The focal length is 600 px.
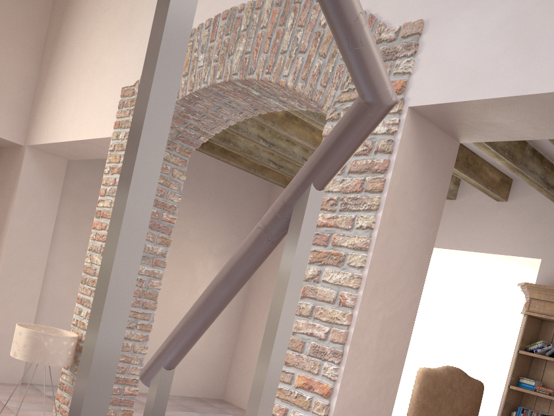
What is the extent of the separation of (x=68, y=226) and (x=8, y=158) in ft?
2.68

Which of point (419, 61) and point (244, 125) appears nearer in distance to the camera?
point (419, 61)

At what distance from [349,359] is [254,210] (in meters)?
5.42

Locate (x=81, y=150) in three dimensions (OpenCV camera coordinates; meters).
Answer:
(-1.64, -0.45, 5.43)

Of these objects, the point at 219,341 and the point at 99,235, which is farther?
the point at 219,341

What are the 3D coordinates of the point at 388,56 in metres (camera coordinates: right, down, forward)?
(0.46, -0.60, 2.63)

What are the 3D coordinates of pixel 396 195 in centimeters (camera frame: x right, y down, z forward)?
(48, -5, 246)

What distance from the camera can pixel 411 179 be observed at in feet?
8.26

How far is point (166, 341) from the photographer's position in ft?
3.74

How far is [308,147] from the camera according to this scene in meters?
5.29

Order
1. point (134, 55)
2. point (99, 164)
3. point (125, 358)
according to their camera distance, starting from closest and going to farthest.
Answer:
point (125, 358) → point (134, 55) → point (99, 164)

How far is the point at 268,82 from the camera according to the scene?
10.6ft

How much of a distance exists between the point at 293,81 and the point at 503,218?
9.72 feet

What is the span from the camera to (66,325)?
20.4ft

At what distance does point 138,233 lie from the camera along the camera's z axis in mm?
670

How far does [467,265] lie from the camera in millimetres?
6299

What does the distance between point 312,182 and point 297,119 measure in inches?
166

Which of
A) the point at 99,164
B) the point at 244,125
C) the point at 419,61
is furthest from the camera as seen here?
the point at 99,164

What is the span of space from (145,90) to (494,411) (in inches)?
320

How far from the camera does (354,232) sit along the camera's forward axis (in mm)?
2488

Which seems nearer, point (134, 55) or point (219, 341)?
point (134, 55)

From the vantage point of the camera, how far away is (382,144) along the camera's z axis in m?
2.50

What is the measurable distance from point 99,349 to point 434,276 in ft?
29.2
